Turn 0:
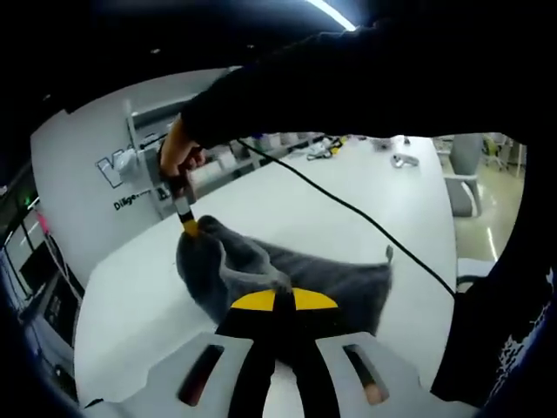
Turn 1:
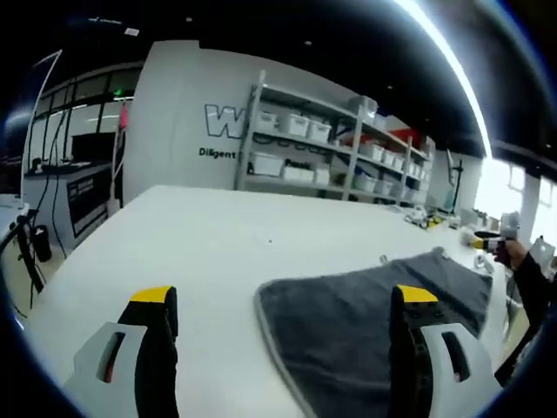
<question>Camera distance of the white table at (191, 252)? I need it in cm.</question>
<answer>Around 33.5 centimeters.</answer>
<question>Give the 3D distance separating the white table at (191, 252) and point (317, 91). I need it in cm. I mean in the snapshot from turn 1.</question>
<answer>Around 316.5 centimeters.</answer>
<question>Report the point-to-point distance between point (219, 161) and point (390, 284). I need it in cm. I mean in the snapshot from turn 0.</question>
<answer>Around 273.4 centimeters.</answer>
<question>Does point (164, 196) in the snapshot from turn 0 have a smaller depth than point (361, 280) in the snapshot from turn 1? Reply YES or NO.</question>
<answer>NO.</answer>
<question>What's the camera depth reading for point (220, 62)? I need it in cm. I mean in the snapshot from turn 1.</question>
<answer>Around 195.1 centimeters.</answer>
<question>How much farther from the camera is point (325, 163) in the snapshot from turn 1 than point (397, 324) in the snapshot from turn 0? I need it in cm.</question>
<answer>290.1 centimeters.</answer>
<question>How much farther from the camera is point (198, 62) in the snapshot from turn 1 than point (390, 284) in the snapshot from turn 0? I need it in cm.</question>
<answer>160.2 centimeters.</answer>
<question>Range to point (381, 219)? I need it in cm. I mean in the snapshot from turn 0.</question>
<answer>Around 37.1 centimeters.</answer>
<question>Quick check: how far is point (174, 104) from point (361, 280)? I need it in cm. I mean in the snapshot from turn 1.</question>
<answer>Around 275.5 centimeters.</answer>
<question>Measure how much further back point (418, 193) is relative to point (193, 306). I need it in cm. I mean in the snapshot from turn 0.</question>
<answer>Around 12.3 centimeters.</answer>
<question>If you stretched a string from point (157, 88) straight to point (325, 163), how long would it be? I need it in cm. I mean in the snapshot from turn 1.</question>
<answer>Around 295.4 centimeters.</answer>
